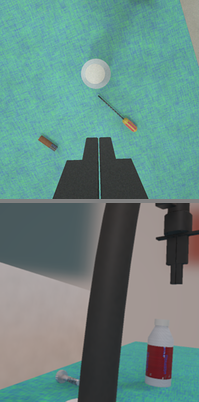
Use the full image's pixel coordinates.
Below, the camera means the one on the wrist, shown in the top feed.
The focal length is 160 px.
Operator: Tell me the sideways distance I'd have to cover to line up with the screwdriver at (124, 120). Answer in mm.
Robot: right: 63 millimeters
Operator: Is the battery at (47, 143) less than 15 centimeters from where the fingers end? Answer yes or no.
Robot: no
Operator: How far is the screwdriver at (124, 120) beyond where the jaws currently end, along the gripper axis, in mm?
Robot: about 203 millimeters
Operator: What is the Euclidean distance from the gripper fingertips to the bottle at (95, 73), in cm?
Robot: about 11 centimeters
